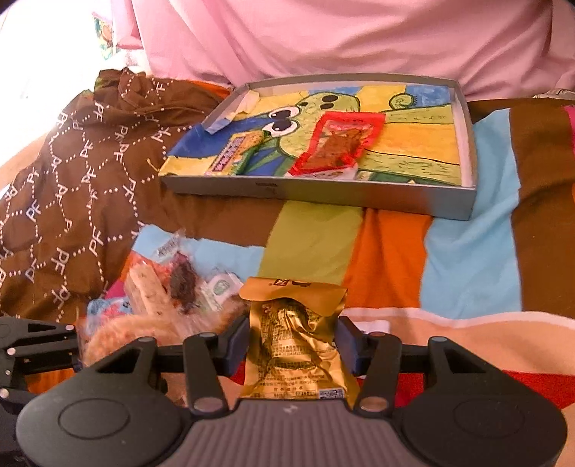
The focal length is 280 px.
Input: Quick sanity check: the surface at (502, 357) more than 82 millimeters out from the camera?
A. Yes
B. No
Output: A.
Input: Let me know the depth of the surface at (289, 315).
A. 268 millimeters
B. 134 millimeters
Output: B.
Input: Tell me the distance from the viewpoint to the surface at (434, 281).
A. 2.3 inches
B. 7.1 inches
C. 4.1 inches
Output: B.
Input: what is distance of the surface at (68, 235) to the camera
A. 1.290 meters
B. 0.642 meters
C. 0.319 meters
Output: C.
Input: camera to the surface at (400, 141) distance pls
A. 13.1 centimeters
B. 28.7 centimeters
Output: B.
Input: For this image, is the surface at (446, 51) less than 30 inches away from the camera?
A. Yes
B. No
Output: A.
